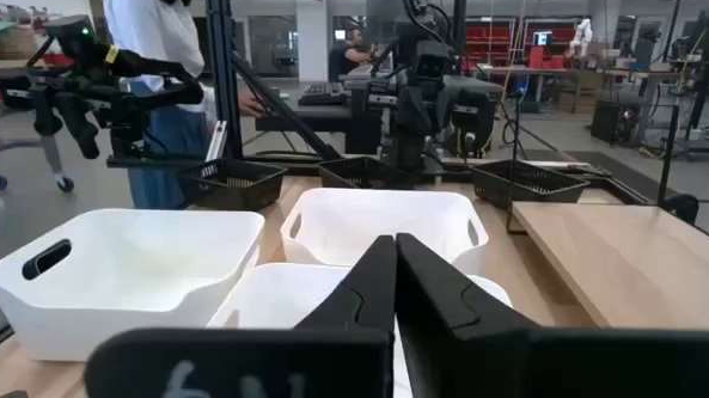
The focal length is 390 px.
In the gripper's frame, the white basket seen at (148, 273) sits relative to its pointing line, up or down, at twenty centimetres down.
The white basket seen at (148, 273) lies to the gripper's left.
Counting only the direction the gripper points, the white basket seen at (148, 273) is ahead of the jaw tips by twenty-nine centimetres.
